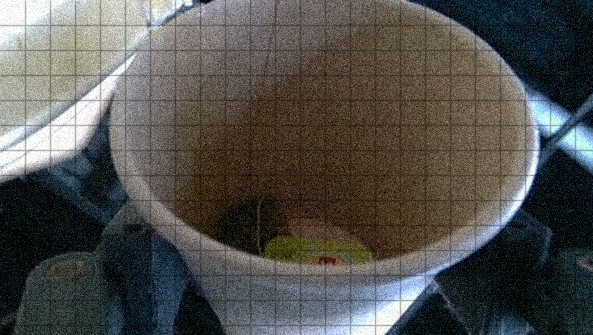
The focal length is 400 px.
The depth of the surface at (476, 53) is 0.08 m.
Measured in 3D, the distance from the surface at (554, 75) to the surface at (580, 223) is 0.82 m.
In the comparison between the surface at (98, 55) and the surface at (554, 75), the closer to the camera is the surface at (98, 55).
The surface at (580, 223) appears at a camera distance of 2.16 m.
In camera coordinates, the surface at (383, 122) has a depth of 0.11 m.
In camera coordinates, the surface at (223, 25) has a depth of 0.09 m.
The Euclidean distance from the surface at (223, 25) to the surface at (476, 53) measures 0.05 m.
